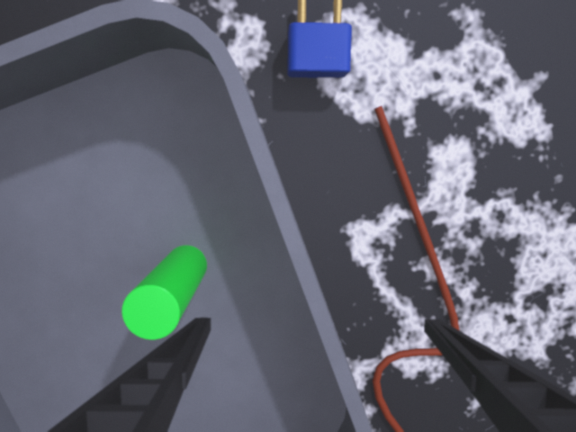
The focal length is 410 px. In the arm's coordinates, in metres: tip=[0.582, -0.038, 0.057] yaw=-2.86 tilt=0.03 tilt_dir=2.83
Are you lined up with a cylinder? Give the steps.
Cylinder: at (165, 293)
Going straight down, the gripper lands at: (302, 262)
Gap right in the image ≈ -0.060 m
Gap up in the image ≈ -0.008 m
Image right, in the arm's axes = (cos(yaw), sin(yaw)) = (cos(-2.86), sin(-2.86)) = (-0.961, -0.278)
Image up, in the arm's axes = (-sin(yaw), cos(yaw)) = (0.278, -0.961)
Move = gap right × image right + gap up × image up = -0.060 × (-0.961, -0.278) + (-0.008) × (0.278, -0.961) = (0.055, 0.024) m
Target = tip + move = (0.582, -0.038) + (0.055, 0.024) = (0.637, -0.014) m
Distance to move = √(0.055² + 0.024²) = 0.060 m
Lined up (within 0.02 m)? 0.060 ≥ 0.02, so no
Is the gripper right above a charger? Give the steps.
Charger: at (319, 46)
Going straight down, the gripper lands at: (302, 262)
Gap right in the image ≈ 0.011 m
Gap up in the image ≈ 0.105 m
Image right, in the arm's axes = (cos(yaw), sin(yaw)) = (cos(-2.86), sin(-2.86)) = (-0.961, -0.278)
Image up, in the arm's axes = (-sin(yaw), cos(yaw)) = (0.278, -0.961)
Move = gap right × image right + gap up × image up = 0.011 × (-0.961, -0.278) + 0.105 × (0.278, -0.961) = (0.019, -0.104) m
Target = tip + move = (0.582, -0.038) + (0.019, -0.104) = (0.601, -0.142) m
Distance to move = √(0.019² + (-0.104)²) = 0.106 m
Lined up (within 0.02 m)? 0.106 ≥ 0.02, so no
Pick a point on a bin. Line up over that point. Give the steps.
Bin: at (83, 216)
Going straight down, the gripper lands at: (302, 262)
Gap right in the image ≈ -0.125 m
Gap up in the image ≈ 0.013 m
Image right, in the arm's axes = (cos(yaw), sin(yaw)) = (cos(-2.86), sin(-2.86)) = (-0.961, -0.278)
Image up, in the arm's axes = (-sin(yaw), cos(yaw)) = (0.278, -0.961)
Move = gap right × image right + gap up × image up = -0.125 × (-0.961, -0.278) + 0.013 × (0.278, -0.961) = (0.124, 0.022) m
Target = tip + move = (0.582, -0.038) + (0.124, 0.022) = (0.706, -0.016) m
Distance to move = √(0.124² + 0.022²) = 0.126 m
Lined up already (within 0.02 m)? 0.126 ≥ 0.02, so no
